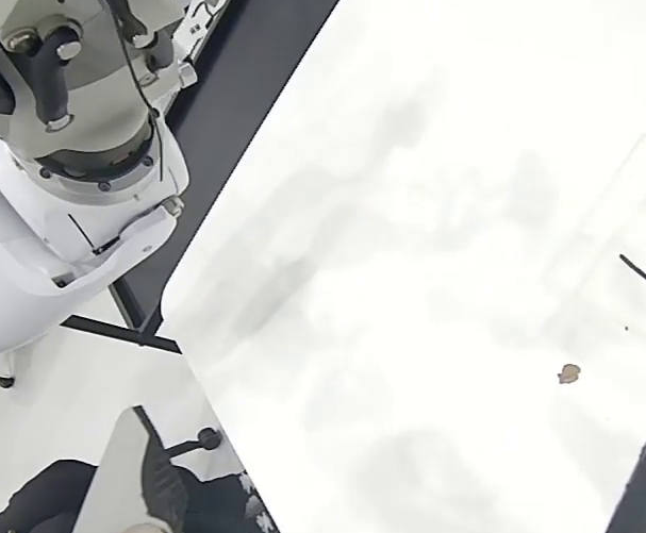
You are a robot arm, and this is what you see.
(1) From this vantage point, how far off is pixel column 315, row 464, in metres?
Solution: 0.387 m
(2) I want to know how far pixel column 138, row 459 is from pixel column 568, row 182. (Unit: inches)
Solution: 11.8 in
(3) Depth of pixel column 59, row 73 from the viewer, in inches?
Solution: 7.6 in
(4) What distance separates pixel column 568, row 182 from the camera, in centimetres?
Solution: 31.7 cm
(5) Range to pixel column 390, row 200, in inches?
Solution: 16.7 in
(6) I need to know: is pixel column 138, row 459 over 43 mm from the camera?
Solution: yes
